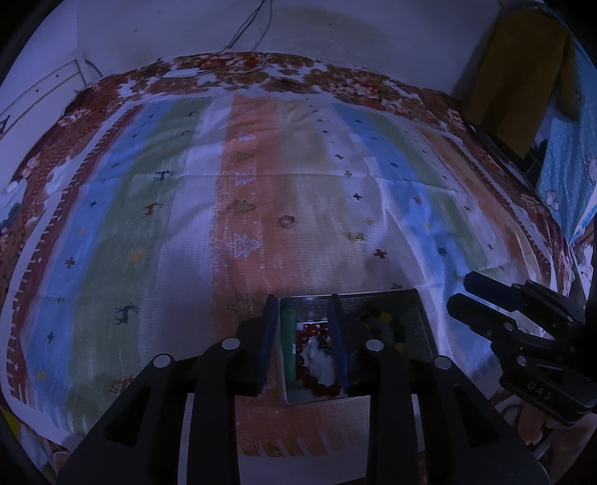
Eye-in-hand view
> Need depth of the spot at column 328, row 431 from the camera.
16 centimetres.
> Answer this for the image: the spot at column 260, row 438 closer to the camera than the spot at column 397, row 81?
Yes.
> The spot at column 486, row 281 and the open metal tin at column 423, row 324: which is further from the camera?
The open metal tin at column 423, row 324.
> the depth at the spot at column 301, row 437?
16 centimetres.
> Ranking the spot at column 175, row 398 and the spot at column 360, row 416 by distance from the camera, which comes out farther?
The spot at column 360, row 416.
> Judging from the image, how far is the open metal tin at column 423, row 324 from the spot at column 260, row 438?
19 centimetres.
